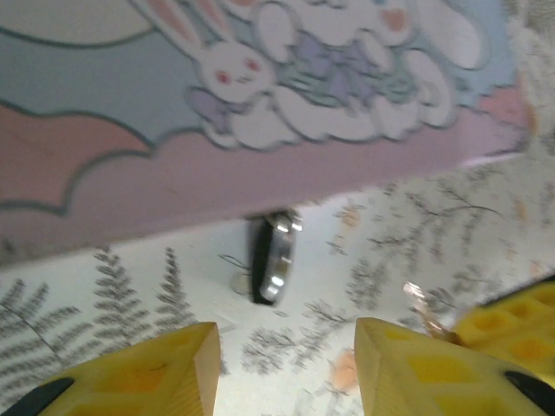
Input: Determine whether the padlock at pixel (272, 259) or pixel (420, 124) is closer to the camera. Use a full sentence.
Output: The nearer to the camera, of the padlock at pixel (272, 259) and pixel (420, 124), is pixel (420, 124).
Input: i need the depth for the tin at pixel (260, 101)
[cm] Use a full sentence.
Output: The z-distance from the camera to the tin at pixel (260, 101) is 6.2 centimeters.
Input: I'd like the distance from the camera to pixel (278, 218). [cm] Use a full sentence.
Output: In camera coordinates, pixel (278, 218) has a depth of 13.1 centimeters.
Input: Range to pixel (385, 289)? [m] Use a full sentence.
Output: From the lens, pixel (385, 289) is about 0.175 meters away.
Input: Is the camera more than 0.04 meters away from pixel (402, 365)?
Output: yes
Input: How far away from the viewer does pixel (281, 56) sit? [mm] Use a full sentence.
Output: Seen from the camera, pixel (281, 56) lies at a depth of 66 millimeters.
